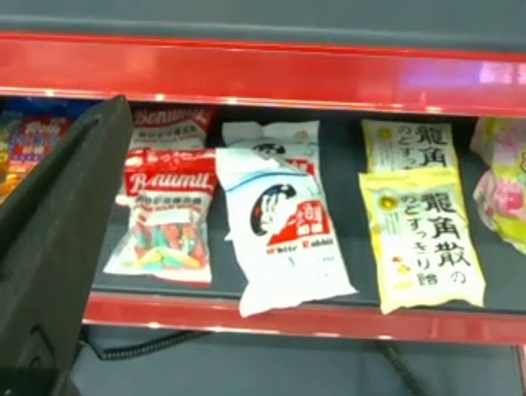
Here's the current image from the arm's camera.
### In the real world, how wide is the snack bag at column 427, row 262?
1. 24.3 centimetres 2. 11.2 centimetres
2

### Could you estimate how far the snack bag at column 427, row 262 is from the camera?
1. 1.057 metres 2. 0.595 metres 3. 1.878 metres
2

